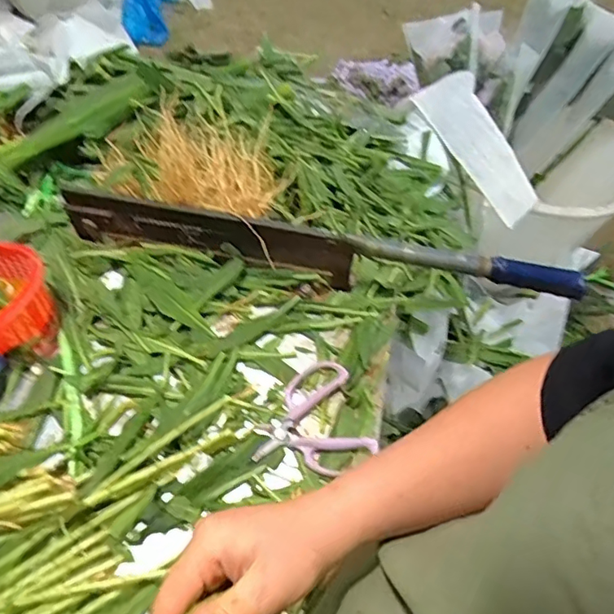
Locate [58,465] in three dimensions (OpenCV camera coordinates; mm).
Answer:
(-283, 180, 609)

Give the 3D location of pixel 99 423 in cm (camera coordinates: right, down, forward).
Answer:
(-24.6, 13.7, 63.5)

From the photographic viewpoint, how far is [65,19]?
1215 mm

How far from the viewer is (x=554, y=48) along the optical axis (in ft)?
5.225

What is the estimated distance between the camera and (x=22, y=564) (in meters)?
0.532

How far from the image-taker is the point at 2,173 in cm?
96.2

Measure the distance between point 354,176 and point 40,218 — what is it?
0.541 metres

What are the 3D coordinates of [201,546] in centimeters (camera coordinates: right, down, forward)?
(-5.8, 13.3, 29.7)

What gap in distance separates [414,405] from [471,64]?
85.8 centimetres

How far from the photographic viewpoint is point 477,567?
22.3 centimetres

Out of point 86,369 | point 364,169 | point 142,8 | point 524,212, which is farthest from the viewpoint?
point 142,8

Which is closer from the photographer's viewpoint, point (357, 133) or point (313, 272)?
point (313, 272)

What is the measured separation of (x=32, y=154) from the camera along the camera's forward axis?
3.368ft

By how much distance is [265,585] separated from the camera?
0.953 feet

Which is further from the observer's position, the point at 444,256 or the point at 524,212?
the point at 524,212

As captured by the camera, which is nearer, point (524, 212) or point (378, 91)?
point (524, 212)

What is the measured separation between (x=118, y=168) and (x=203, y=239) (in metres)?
0.182

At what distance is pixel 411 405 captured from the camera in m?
1.313

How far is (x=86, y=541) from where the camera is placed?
551 mm

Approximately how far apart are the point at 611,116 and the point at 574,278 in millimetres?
1105

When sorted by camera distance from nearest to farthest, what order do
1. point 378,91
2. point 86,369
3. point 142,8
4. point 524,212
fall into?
point 86,369 < point 524,212 < point 378,91 < point 142,8

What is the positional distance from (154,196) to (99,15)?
736 mm

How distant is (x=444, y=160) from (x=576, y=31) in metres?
0.667
